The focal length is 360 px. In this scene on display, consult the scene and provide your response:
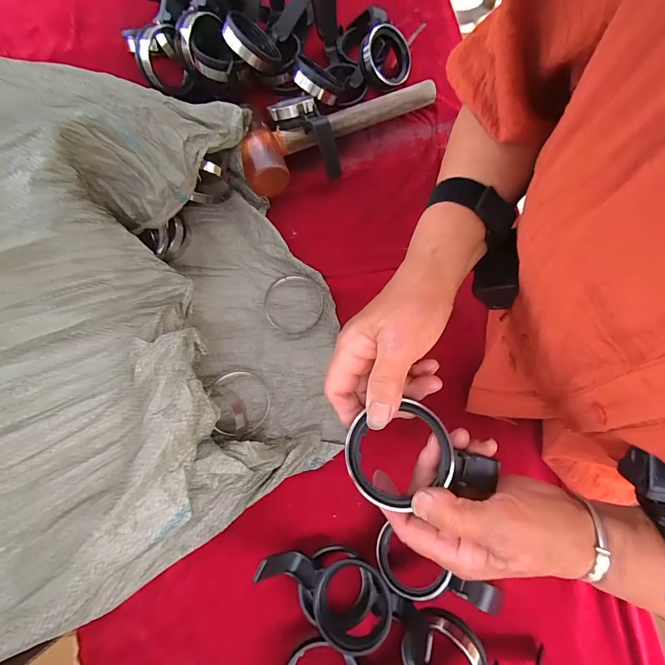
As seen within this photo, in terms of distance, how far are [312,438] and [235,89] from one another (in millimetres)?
486

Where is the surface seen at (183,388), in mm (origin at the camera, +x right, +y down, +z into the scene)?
(-127, 47, 307)

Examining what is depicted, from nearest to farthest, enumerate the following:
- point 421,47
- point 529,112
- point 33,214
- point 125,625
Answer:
1. point 529,112
2. point 33,214
3. point 125,625
4. point 421,47

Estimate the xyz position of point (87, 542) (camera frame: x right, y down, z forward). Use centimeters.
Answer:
(-18.5, 15.8, 27.1)

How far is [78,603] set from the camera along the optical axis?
10.84 inches

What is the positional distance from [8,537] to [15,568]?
0.078 feet

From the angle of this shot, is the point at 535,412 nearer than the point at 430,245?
No

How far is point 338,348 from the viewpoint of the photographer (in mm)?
246

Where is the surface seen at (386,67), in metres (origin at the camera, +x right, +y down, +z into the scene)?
(0.081, -0.396, 0.538)

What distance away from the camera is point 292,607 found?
362 mm

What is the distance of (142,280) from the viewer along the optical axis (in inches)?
14.00

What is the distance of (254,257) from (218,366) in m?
0.145

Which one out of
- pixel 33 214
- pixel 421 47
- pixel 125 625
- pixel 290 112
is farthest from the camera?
pixel 421 47

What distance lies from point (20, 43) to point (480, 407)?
856mm

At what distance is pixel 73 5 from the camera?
0.562 metres

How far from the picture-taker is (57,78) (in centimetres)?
41.6

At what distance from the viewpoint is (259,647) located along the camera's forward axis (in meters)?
0.359

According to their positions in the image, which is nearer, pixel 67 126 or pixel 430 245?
pixel 430 245

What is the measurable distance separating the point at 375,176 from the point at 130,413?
411mm

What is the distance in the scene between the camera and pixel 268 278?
1.497 ft

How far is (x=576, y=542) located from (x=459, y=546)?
0.208 ft

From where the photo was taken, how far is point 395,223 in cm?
46.8

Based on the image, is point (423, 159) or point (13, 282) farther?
point (423, 159)
